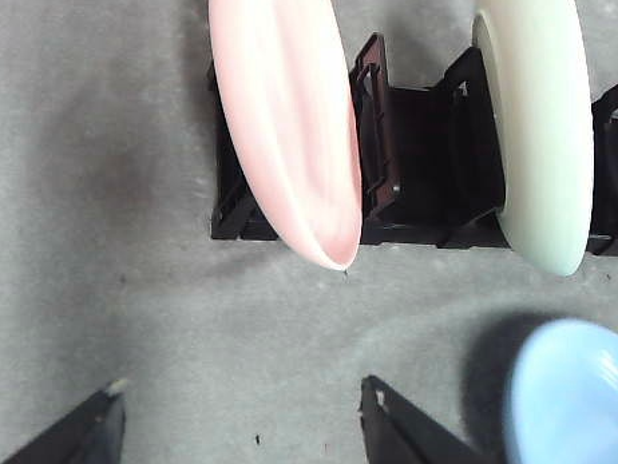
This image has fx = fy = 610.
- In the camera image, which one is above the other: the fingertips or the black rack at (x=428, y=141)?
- In the camera image, the black rack at (x=428, y=141) is above the fingertips.
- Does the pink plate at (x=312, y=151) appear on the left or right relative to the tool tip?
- I'm going with right.
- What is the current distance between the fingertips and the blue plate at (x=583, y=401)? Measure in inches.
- 15.0 in away.
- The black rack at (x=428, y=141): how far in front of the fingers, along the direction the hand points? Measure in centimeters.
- Close to 33.3 cm.
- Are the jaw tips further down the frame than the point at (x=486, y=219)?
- Yes.
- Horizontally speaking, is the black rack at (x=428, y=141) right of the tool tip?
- yes
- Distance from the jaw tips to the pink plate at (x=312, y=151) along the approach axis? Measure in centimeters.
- It's 24.0 cm.
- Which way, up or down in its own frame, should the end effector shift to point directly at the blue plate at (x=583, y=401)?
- It's down.
